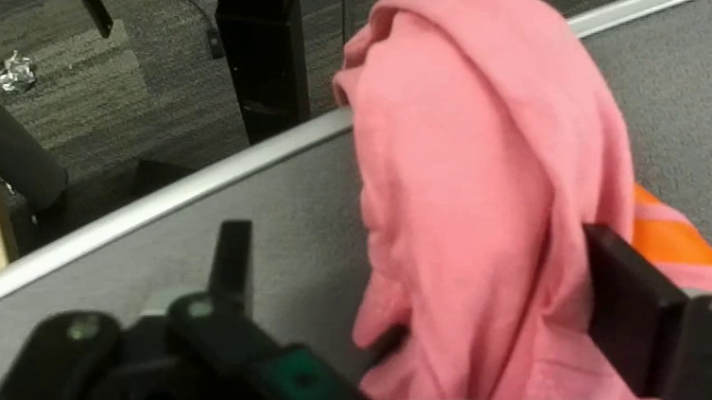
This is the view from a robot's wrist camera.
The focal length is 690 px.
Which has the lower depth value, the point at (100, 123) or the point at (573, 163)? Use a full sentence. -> Between the point at (100, 123) and the point at (573, 163), the one closer to the camera is the point at (573, 163).
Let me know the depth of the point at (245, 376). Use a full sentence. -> The camera is separated from the point at (245, 376) by 94 millimetres.
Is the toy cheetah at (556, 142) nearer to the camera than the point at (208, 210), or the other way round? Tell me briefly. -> No toy cheetah in view, so I can't say.
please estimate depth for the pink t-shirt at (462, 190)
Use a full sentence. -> In camera coordinates, the pink t-shirt at (462, 190) has a depth of 151 millimetres.
